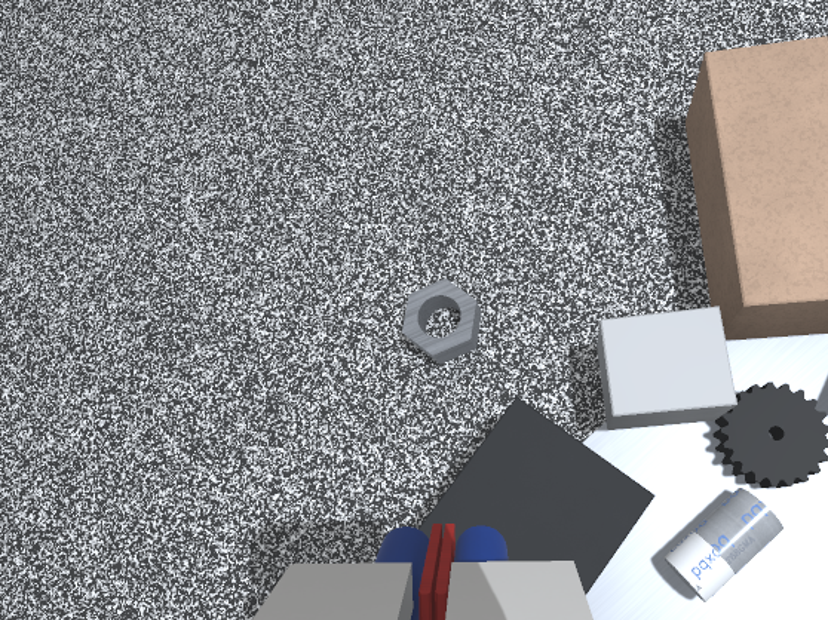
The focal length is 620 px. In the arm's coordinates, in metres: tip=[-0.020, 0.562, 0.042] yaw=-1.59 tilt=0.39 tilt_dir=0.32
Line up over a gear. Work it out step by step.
Gear: at (787, 430)
Spot straight below the gripper: (501, 543)
Offset right in the image ≈ 0.134 m
Offset up in the image ≈ 0.049 m
Image right, in the arm's axes = (cos(yaw), sin(yaw)) = (cos(-1.59), sin(-1.59)) = (-0.019, -1.000)
Image up, in the arm's axes = (-sin(yaw), cos(yaw)) = (1.000, -0.019)
Move = offset right * image right + offset up * image up = 0.134 * (-0.019, -1.000) + 0.049 * (1.000, -0.019) = (0.046, -0.135) m
Target = tip + move = (-0.020, 0.562) + (0.046, -0.135) = (0.026, 0.427) m
Distance to move = sqrt(0.046^2 + (-0.135)^2) = 0.143 m
Lined up before moving (within 0.02 m)? 0.143 >= 0.02, so no
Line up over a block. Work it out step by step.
Block: at (665, 368)
Spot straight below the gripper: (501, 543)
Offset right in the image ≈ 0.077 m
Offset up in the image ≈ 0.075 m
Image right, in the arm's axes = (cos(yaw), sin(yaw)) = (cos(-1.59), sin(-1.59)) = (-0.019, -1.000)
Image up, in the arm's axes = (-sin(yaw), cos(yaw)) = (1.000, -0.019)
Move = offset right * image right + offset up * image up = 0.077 * (-0.019, -1.000) + 0.075 * (1.000, -0.019) = (0.074, -0.078) m
Target = tip + move = (-0.020, 0.562) + (0.074, -0.078) = (0.054, 0.484) m
Distance to move = sqrt(0.074^2 + (-0.078)^2) = 0.108 m
Lined up before moving (within 0.02 m)? 0.108 >= 0.02, so no
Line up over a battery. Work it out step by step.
Battery: at (723, 543)
Spot straight below the gripper: (501, 543)
Offset right in the image ≈ 0.098 m
Offset up in the image ≈ -0.002 m
Image right, in the arm's axes = (cos(yaw), sin(yaw)) = (cos(-1.59), sin(-1.59)) = (-0.019, -1.000)
Image up, in the arm's axes = (-sin(yaw), cos(yaw)) = (1.000, -0.019)
Move = offset right * image right + offset up * image up = 0.098 * (-0.019, -1.000) + (-0.002) * (1.000, -0.019) = (-0.004, -0.098) m
Target = tip + move = (-0.020, 0.562) + (-0.004, -0.098) = (-0.024, 0.464) m
Distance to move = sqrt((-0.004)^2 + (-0.098)^2) = 0.098 m
Lined up before moving (within 0.02 m)? 0.098 >= 0.02, so no
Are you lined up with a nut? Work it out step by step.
Nut: at (437, 301)
Spot straight below the gripper: (501, 543)
Offset right in the image ≈ -0.038 m
Offset up in the image ≈ 0.129 m
Image right, in the arm's axes = (cos(yaw), sin(yaw)) = (cos(-1.59), sin(-1.59)) = (-0.019, -1.000)
Image up, in the arm's axes = (-sin(yaw), cos(yaw)) = (1.000, -0.019)
Move = offset right * image right + offset up * image up = -0.038 * (-0.019, -1.000) + 0.129 * (1.000, -0.019) = (0.130, 0.036) m
Target = tip + move = (-0.020, 0.562) + (0.130, 0.036) = (0.110, 0.598) m
Distance to move = sqrt(0.130^2 + 0.036^2) = 0.135 m
Lined up (within 0.02 m)? 0.135 >= 0.02, so no
